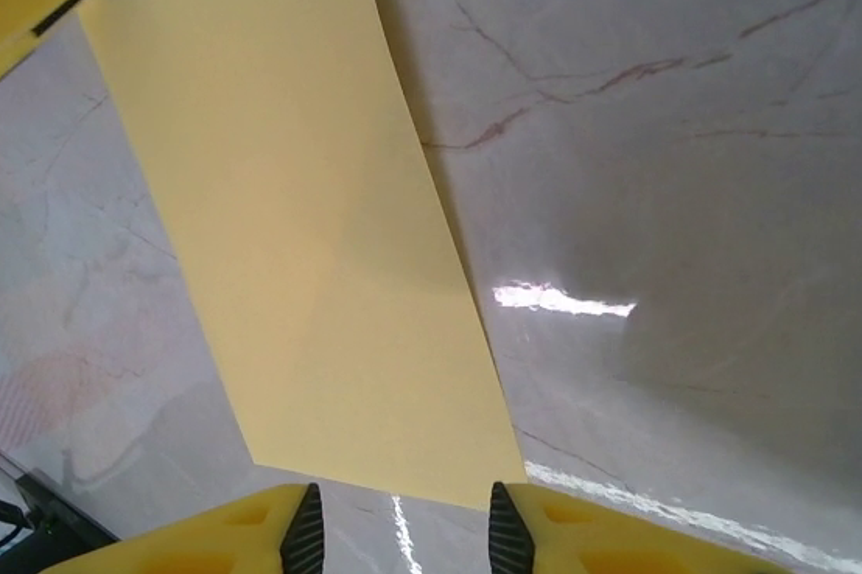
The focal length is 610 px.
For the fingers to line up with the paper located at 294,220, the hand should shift 2.4 centimeters left.
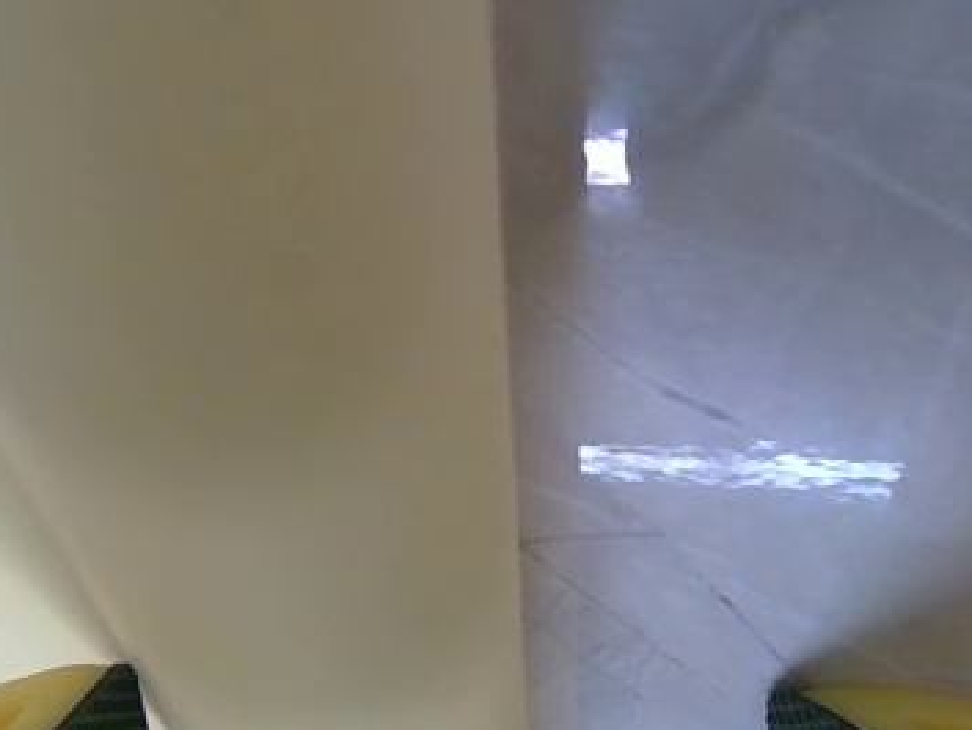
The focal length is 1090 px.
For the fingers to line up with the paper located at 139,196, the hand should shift 2.1 centimeters left.
